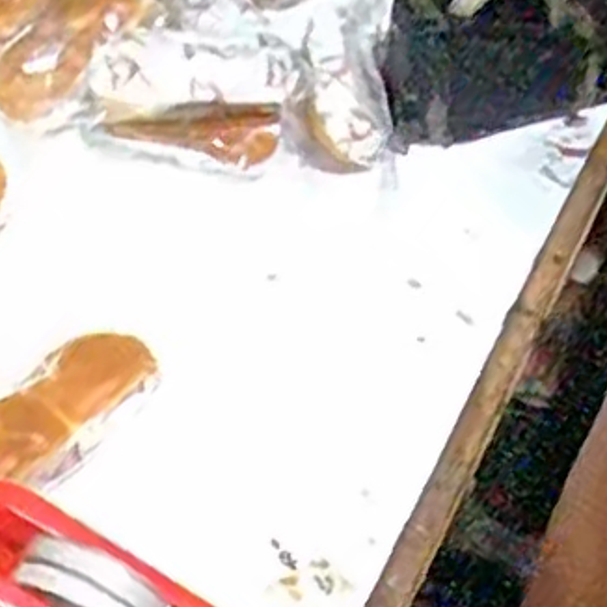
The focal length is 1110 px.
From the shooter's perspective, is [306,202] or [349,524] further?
[306,202]

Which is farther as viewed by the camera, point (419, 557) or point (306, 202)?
point (306, 202)

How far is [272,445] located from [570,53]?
0.415 m

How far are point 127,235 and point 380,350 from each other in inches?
8.53

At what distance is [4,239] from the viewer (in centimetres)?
84.6

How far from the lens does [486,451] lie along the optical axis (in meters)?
0.739

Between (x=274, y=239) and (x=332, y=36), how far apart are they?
0.624 ft

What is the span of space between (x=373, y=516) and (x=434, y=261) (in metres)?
0.227

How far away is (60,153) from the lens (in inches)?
35.09

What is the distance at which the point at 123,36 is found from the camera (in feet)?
2.742

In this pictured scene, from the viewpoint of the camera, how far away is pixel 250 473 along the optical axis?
729 mm

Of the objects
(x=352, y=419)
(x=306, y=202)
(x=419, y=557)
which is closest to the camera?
(x=419, y=557)

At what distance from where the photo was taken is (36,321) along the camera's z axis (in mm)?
796

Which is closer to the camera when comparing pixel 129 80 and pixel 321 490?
pixel 321 490

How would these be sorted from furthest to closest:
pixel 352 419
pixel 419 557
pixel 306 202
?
pixel 306 202
pixel 352 419
pixel 419 557

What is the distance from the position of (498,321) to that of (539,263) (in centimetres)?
6.9

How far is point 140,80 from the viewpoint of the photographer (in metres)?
0.816

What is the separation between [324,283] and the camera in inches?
32.61

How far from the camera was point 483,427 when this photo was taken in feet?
2.451

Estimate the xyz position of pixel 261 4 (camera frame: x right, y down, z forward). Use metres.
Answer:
(-0.036, -0.264, 0.997)

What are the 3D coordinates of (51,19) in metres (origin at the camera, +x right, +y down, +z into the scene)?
(-0.196, -0.221, 0.891)

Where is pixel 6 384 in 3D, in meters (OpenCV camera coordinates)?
(-0.198, 0.055, 0.754)

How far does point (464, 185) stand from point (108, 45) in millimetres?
289
